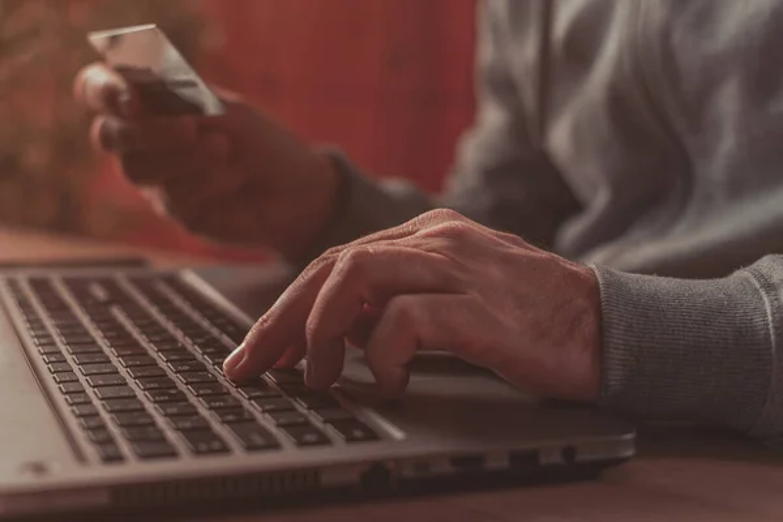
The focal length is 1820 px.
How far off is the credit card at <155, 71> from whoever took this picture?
Around 93.7 centimetres
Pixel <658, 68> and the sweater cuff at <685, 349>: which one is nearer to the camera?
The sweater cuff at <685, 349>
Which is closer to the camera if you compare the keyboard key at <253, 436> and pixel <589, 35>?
The keyboard key at <253, 436>
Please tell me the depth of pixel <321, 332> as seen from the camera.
Around 72.1 centimetres
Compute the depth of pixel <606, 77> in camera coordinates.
Around 105.2 centimetres
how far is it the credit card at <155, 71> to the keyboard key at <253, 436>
Around 32.6 centimetres
